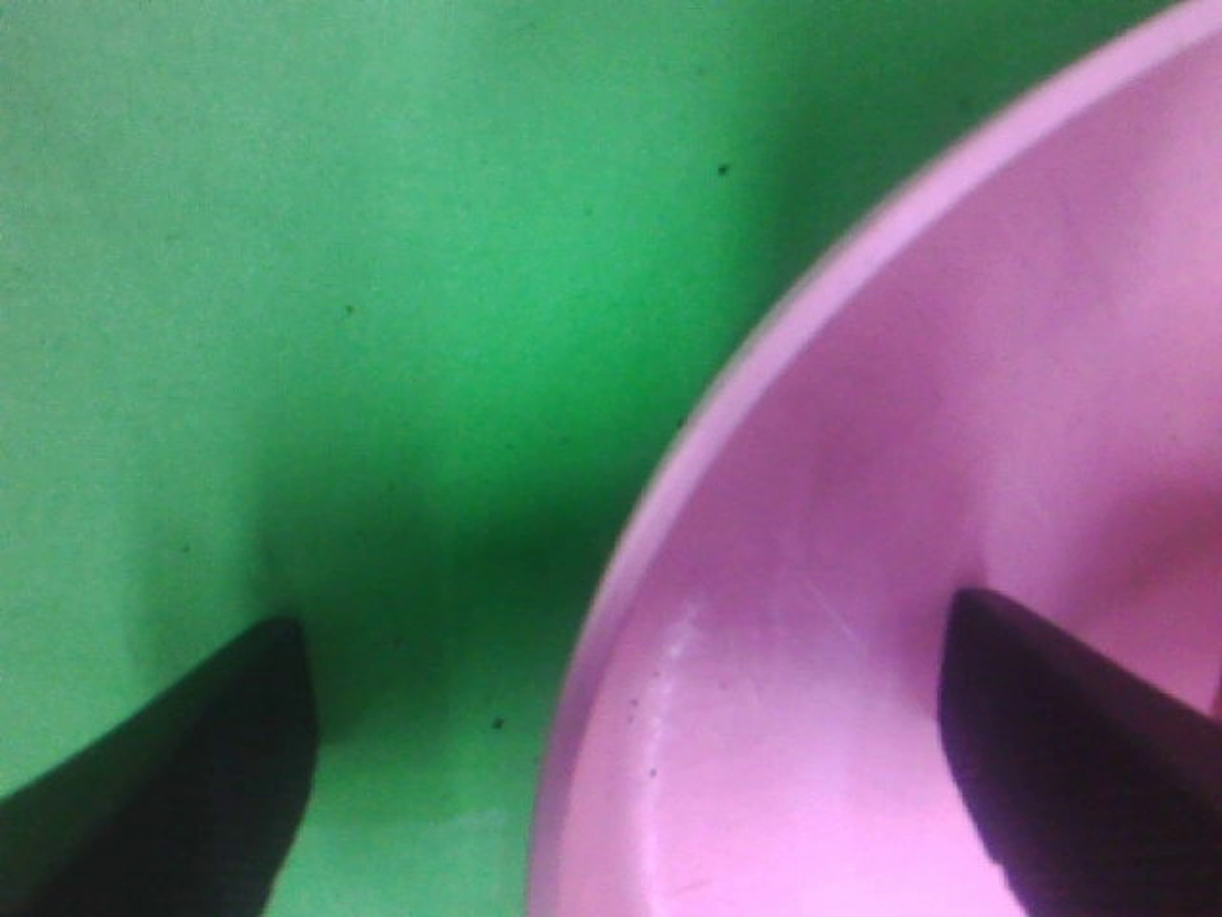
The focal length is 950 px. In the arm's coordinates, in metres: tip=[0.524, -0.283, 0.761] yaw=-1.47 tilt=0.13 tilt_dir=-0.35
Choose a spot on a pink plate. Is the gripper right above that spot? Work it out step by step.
Pink plate: pixel (919, 421)
Going straight down, the gripper lands at: (614, 672)
Error right in the picture ≈ 0.034 m
Error up in the picture ≈ 0.035 m
Picture right, in the arm's axes = (cos(yaw), sin(yaw)) = (cos(-1.47), sin(-1.47)) = (0.101, -0.995)
Picture up, in the arm's axes = (-sin(yaw), cos(yaw)) = (0.995, 0.101)
Move = error right × picture right + error up × picture up = 0.034 × (0.101, -0.995) + 0.035 × (0.995, 0.101) = (0.038, -0.030) m
Goal = tip + move = (0.524, -0.283) + (0.038, -0.030) = (0.562, -0.313) m
Distance to move = √(0.038² + (-0.030)²) = 0.048 m
Lined up (within 0.02 m)? 0.048 ≥ 0.02, so no
